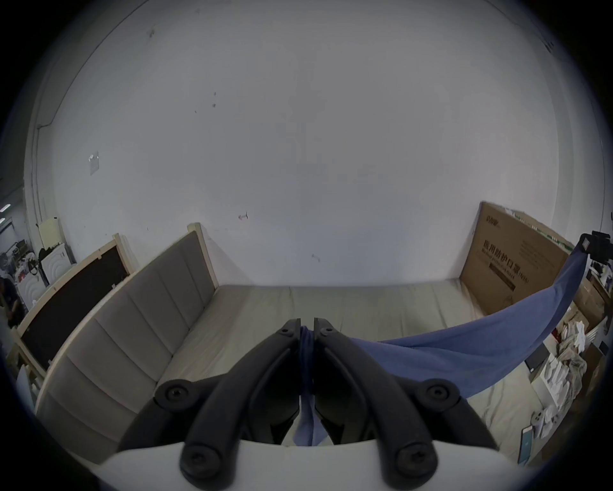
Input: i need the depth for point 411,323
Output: approx. 64.9 cm
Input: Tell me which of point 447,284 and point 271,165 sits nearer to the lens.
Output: point 271,165
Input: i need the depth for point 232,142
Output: approx. 66.2 cm
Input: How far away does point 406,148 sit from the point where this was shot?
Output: approx. 62.4 cm
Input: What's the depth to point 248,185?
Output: approx. 74.6 cm
